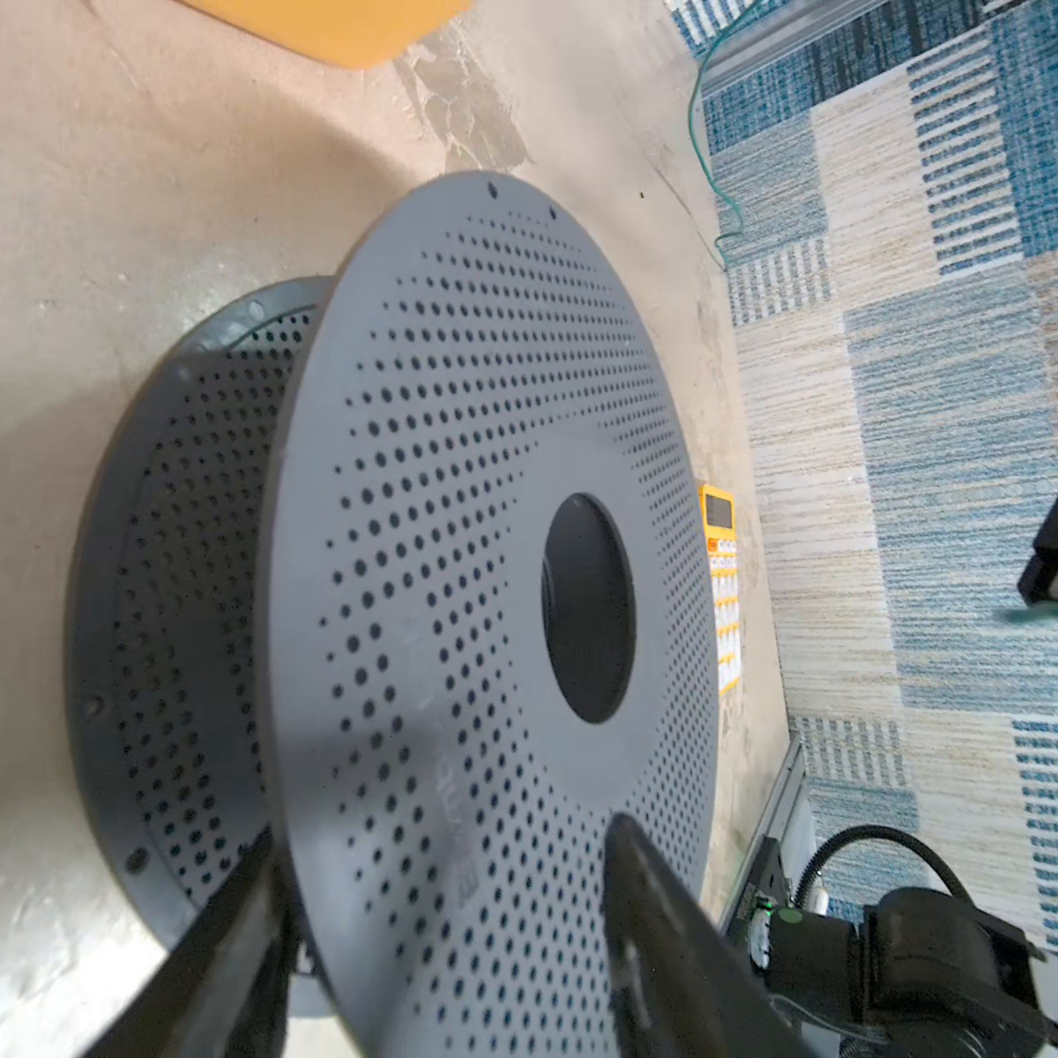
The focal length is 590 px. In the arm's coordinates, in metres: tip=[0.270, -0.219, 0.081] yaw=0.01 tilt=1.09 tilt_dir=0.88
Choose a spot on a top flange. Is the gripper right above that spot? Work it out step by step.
Top flange: at (467, 514)
Where the gripper would land: (451, 854)
Gap right in the image: about 0.003 m
Gap up in the image: about 0.053 m
Image right, in the arm's axes = (cos(yaw), sin(yaw)) = (cos(0.01), sin(0.01)) = (1.000, 0.010)
Image up, in the arm's axes = (-sin(yaw), cos(yaw)) = (-0.010, 1.000)
Move = gap right * image right + gap up * image up = 0.003 * (1.000, 0.010) + 0.053 * (-0.010, 1.000) = (0.002, 0.053) m
New position = tip + move = (0.270, -0.219) + (0.002, 0.053) = (0.272, -0.166) m
Length of the move = sqrt(0.002^2 + 0.053^2) = 0.053 m
Lined up (within 0.02 m)? 0.053 >= 0.02, so no
